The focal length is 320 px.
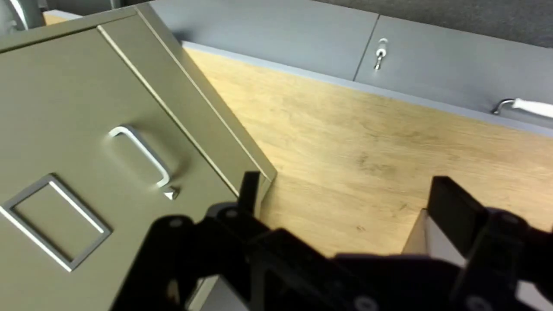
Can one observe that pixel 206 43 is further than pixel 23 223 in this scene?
Yes

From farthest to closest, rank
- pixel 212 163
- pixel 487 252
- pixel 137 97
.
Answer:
pixel 212 163 > pixel 137 97 > pixel 487 252

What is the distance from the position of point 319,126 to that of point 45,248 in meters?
0.416

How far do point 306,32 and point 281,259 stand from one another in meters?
0.815

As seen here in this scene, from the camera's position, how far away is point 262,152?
0.631m

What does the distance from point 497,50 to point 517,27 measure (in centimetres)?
39.9

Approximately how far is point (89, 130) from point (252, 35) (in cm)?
46.8

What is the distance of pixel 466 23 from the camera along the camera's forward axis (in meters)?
1.218

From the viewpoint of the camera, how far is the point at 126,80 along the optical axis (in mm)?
451

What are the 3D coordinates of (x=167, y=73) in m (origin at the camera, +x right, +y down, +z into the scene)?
(-0.180, -0.133, 0.513)

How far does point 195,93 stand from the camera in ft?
1.798

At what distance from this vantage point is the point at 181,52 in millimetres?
558

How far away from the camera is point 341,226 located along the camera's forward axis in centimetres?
66.6

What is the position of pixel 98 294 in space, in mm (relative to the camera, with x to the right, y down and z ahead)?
(-188, 145, 331)

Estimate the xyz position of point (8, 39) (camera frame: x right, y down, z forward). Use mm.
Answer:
(-295, -127, 347)

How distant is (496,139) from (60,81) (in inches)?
23.43

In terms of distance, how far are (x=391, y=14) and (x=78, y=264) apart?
135.3 centimetres

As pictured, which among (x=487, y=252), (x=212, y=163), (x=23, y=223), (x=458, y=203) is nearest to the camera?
(x=487, y=252)

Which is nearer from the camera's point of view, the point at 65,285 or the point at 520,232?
the point at 520,232

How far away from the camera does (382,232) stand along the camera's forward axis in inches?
25.14

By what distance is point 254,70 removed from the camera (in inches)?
21.39

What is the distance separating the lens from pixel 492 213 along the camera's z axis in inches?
4.69

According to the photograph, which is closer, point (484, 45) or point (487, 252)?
point (487, 252)
